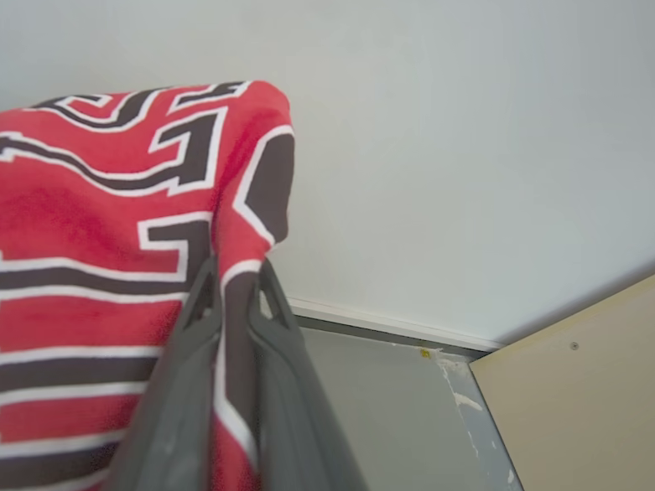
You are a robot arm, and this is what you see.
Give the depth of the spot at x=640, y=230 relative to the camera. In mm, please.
~627 millimetres

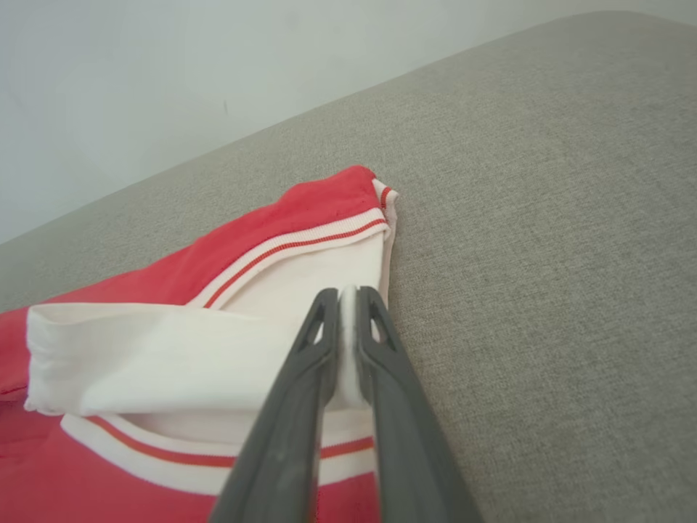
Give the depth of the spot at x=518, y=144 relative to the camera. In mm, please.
~204 millimetres

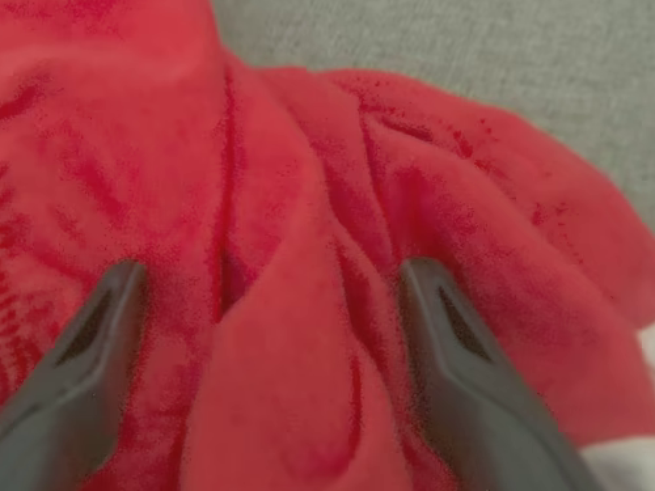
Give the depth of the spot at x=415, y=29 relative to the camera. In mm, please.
~146 millimetres

